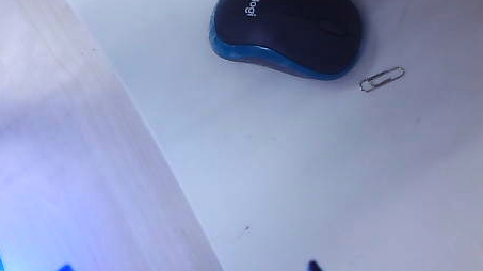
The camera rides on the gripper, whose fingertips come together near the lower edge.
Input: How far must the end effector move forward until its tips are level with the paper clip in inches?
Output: 8 inches
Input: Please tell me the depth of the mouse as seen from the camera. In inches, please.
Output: 11 inches
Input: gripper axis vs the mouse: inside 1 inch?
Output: nope
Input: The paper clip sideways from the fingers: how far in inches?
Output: 4 inches right
